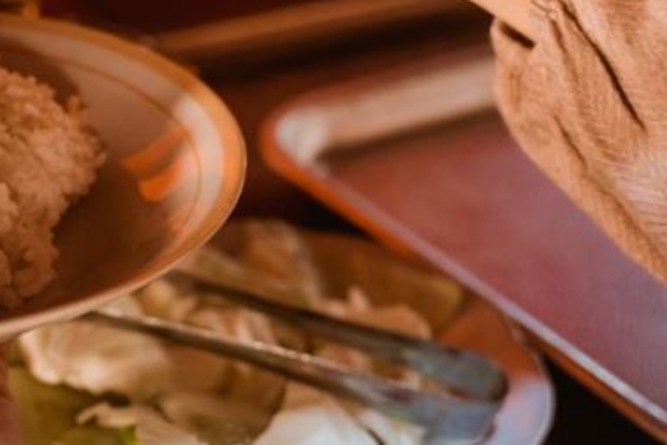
The distance between the lens and the metal tongs @ (x=326, y=375) is 59.0 centimeters.
